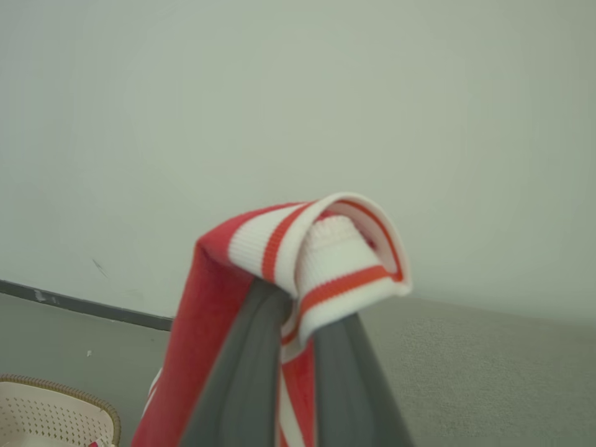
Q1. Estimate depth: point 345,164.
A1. ~20.0 inches

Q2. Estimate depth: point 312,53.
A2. ~18.5 inches

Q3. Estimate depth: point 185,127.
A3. ~20.2 inches

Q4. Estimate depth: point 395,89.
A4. ~18.4 inches

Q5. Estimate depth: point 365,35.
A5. ~18.0 inches

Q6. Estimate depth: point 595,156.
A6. ~18.2 inches

